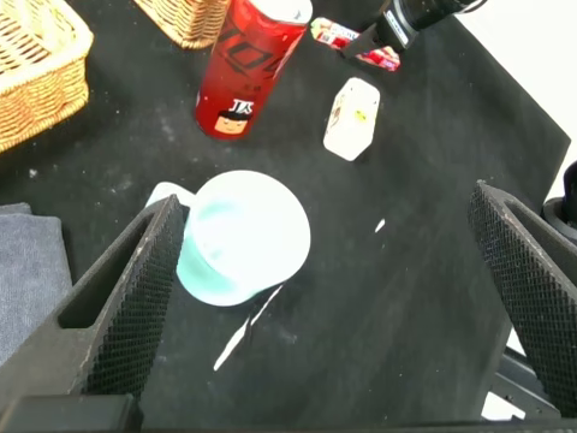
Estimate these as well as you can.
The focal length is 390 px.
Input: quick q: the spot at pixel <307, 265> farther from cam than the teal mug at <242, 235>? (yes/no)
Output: Yes
